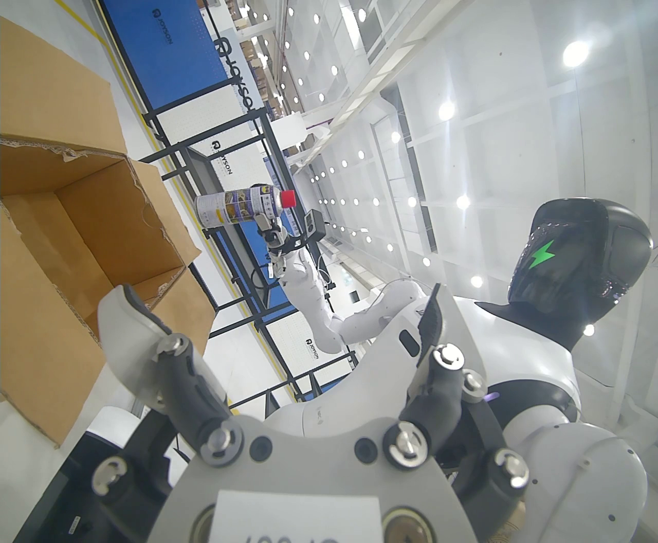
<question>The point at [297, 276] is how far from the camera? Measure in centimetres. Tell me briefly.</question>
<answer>Looks like 65.9 centimetres.</answer>
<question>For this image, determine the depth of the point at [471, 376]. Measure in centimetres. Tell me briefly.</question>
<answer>Around 8.0 centimetres.</answer>
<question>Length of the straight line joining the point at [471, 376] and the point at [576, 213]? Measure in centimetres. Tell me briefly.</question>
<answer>Roughly 51.9 centimetres in a straight line.</answer>
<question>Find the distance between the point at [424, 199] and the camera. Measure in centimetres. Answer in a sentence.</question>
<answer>I'd estimate 570.0 centimetres.</answer>
